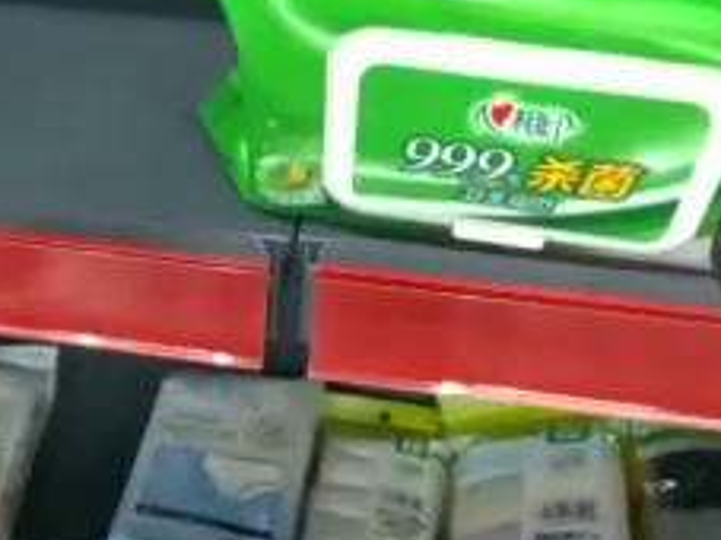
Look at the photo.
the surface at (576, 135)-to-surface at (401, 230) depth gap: 47 mm.
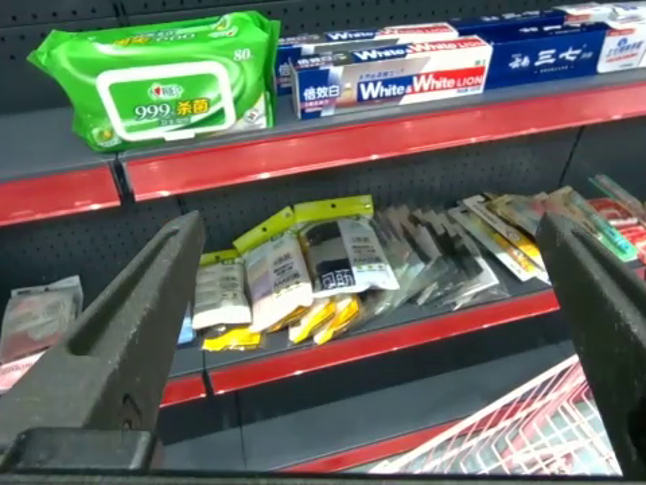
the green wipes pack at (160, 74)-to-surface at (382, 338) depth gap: 349 mm.
